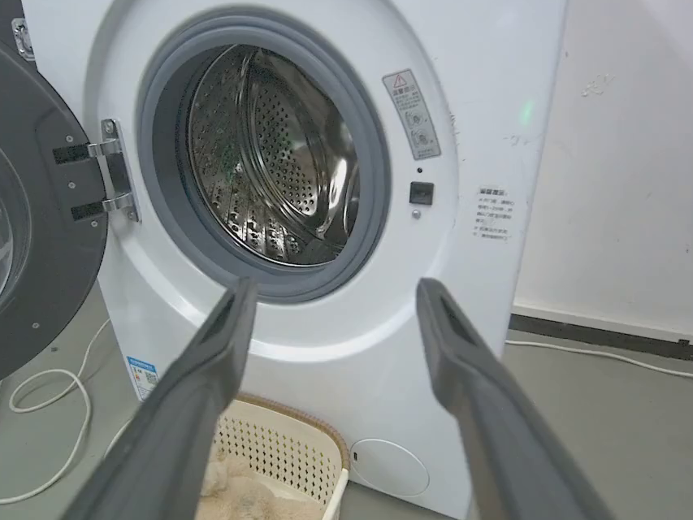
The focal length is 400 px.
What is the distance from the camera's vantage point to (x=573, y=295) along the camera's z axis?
2.991 ft

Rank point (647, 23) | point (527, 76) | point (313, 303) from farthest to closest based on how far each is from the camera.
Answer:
point (647, 23), point (313, 303), point (527, 76)

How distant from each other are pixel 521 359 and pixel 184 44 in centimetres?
87.0

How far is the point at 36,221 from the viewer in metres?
0.461

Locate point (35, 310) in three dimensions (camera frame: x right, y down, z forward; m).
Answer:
(-0.404, 0.066, 0.492)

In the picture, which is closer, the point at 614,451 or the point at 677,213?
the point at 614,451

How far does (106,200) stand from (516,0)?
515 mm

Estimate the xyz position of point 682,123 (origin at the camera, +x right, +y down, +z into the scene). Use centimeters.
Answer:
(59.1, -24.2, 71.8)

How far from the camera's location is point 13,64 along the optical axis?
40.3 centimetres

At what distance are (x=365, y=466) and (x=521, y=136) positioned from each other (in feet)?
1.579

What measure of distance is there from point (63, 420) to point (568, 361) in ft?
3.460

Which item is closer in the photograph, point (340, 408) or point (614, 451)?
point (340, 408)

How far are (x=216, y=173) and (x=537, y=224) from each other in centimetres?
66.1

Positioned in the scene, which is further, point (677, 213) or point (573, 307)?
point (573, 307)

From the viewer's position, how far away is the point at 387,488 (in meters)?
0.580

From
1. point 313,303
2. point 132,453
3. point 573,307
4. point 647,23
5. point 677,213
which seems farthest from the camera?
point 573,307

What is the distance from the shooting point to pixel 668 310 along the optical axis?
33.54 inches

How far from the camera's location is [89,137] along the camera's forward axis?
0.514m

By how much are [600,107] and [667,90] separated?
10.2cm

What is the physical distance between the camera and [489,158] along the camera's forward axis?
0.343 metres

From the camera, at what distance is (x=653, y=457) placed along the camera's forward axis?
0.670m

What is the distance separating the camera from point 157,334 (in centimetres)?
62.7

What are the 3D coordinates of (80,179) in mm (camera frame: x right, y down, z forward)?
(-337, -103, 487)
